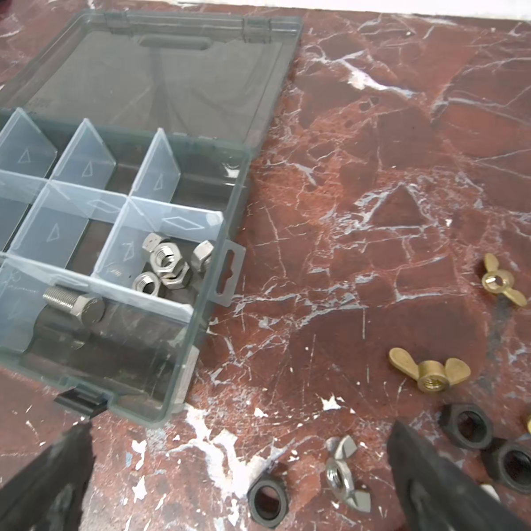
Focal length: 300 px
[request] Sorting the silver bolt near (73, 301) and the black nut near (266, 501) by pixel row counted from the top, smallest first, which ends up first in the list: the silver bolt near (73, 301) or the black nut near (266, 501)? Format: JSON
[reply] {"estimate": "the silver bolt"}
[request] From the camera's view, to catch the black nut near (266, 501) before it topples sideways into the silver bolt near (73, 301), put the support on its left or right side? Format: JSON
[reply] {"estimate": "left"}
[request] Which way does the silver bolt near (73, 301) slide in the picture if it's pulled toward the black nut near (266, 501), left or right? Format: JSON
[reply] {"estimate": "right"}
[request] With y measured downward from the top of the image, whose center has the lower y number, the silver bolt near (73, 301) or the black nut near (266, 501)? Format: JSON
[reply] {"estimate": "the silver bolt"}
